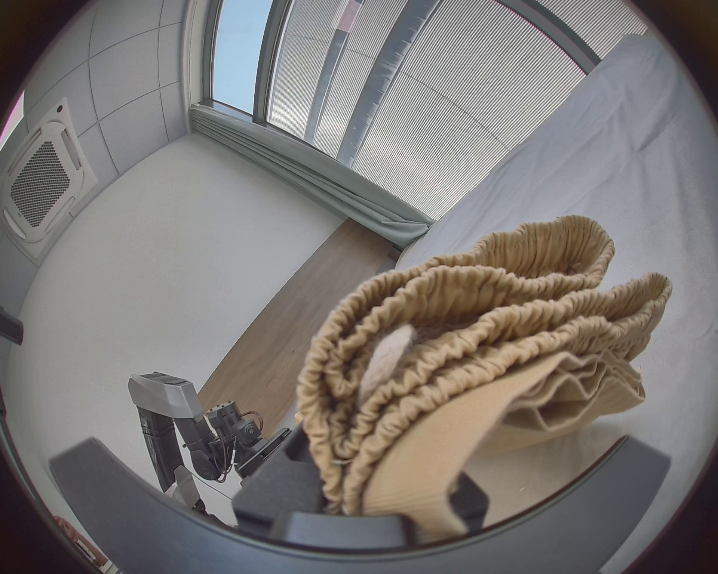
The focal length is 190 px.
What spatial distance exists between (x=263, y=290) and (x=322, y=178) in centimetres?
81.3

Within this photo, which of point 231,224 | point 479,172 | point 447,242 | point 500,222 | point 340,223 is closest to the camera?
point 500,222

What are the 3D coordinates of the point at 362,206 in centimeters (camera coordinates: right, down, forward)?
(3.2, -52.6, 120.5)

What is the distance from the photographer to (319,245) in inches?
48.94

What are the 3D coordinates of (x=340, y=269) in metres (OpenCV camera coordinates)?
(-0.107, -0.114, 1.183)

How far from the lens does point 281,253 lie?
113.1cm

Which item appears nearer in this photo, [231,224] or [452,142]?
[452,142]

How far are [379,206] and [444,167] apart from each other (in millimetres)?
464

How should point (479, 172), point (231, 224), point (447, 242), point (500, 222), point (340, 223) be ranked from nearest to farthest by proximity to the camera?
point (500, 222), point (447, 242), point (479, 172), point (231, 224), point (340, 223)

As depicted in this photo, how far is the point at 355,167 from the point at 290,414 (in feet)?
4.772

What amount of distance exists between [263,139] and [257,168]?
0.955 feet

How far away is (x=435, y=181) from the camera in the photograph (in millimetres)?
988

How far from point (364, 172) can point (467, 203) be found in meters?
0.691

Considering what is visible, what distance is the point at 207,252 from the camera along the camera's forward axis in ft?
3.170

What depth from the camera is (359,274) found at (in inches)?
47.75

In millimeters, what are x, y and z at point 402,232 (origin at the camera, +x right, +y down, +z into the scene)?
(286, -356, 1200)

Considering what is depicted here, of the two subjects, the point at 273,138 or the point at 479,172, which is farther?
the point at 273,138

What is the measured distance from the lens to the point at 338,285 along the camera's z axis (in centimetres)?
113.6

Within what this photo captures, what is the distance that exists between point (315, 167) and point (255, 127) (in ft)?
2.027

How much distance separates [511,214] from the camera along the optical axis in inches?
15.78

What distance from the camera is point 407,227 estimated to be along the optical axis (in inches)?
46.32

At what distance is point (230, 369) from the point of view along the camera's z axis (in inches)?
30.47

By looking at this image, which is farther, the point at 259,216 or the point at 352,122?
the point at 259,216
